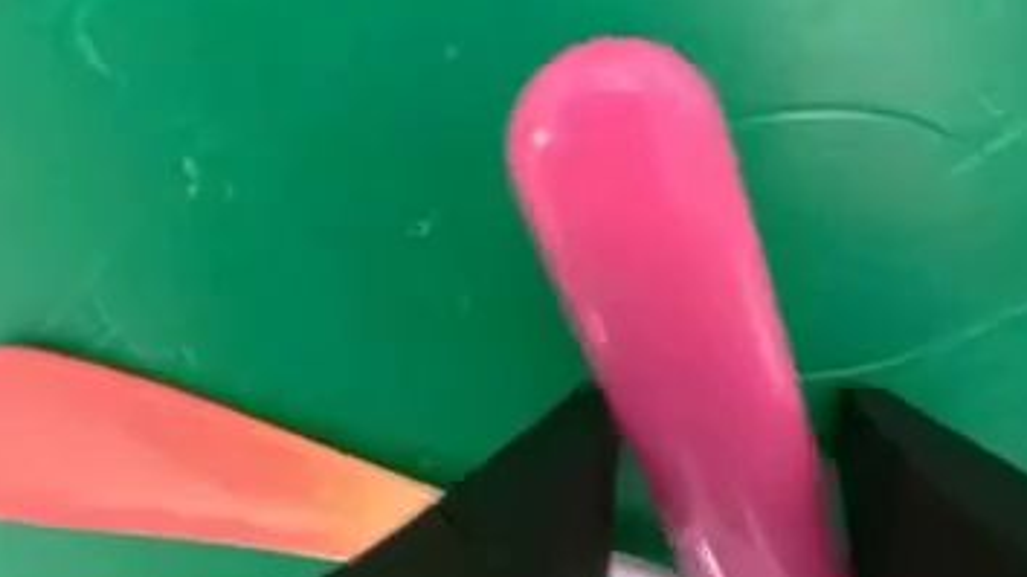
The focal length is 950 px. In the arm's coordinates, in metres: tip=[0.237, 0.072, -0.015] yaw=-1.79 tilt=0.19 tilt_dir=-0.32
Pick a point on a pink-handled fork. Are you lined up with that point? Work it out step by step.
Pink-handled fork: pixel (686, 366)
Where the gripper would land: (739, 426)
Error right in the image ≈ -0.007 m
Error up in the image ≈ 0.013 m
Image right, in the arm's axes = (cos(yaw), sin(yaw)) = (cos(-1.79), sin(-1.79)) = (-0.217, -0.976)
Image up, in the arm's axes = (-sin(yaw), cos(yaw)) = (0.976, -0.217)
Move = error right * image right + error up * image up = -0.007 * (-0.217, -0.976) + 0.013 * (0.976, -0.217) = (0.014, 0.004) m
New position = tip + move = (0.237, 0.072) + (0.014, 0.004) = (0.251, 0.076) m
Length of the move = sqrt(0.014^2 + 0.004^2) = 0.015 m
Lined up (within 0.02 m)? 0.015 < 0.02, so yes
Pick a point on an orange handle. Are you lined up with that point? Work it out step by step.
Orange handle: pixel (137, 459)
Where the gripper would land: (739, 426)
Error right in the image ≈ -0.063 m
Error up in the image ≈ 0.001 m
Image right, in the arm's axes = (cos(yaw), sin(yaw)) = (cos(-1.79), sin(-1.79)) = (-0.217, -0.976)
Image up, in the arm's axes = (-sin(yaw), cos(yaw)) = (0.976, -0.217)
Move = error right * image right + error up * image up = -0.063 * (-0.217, -0.976) + 0.001 * (0.976, -0.217) = (0.015, 0.061) m
New position = tip + move = (0.237, 0.072) + (0.015, 0.061) = (0.252, 0.133) m
Length of the move = sqrt(0.015^2 + 0.061^2) = 0.063 m
Lined up (within 0.02 m)? 0.063 >= 0.02, so no
